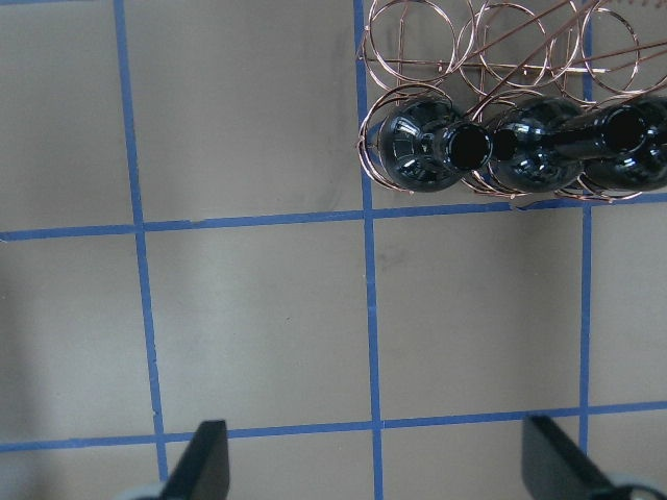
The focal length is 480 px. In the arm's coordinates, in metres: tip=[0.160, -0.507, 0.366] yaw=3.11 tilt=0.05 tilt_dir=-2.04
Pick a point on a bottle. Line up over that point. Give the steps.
Bottle: at (429, 148)
Going straight down, the gripper lands at: (340, 281)
Gap right in the image ≈ 0.053 m
Gap up in the image ≈ 0.112 m
Image right, in the arm's axes = (cos(yaw), sin(yaw)) = (cos(3.11), sin(3.11)) = (-1.000, 0.032)
Image up, in the arm's axes = (-sin(yaw), cos(yaw)) = (-0.032, -1.000)
Move = gap right * image right + gap up * image up = 0.053 * (-1.000, 0.032) + 0.112 * (-0.032, -1.000) = (-0.057, -0.110) m
New position = tip + move = (0.160, -0.507) + (-0.057, -0.110) = (0.103, -0.617) m
Length of the move = sqrt((-0.057)^2 + (-0.110)^2) = 0.124 m
Lined up to begin with (within 0.02 m)? 0.124 >= 0.02, so no
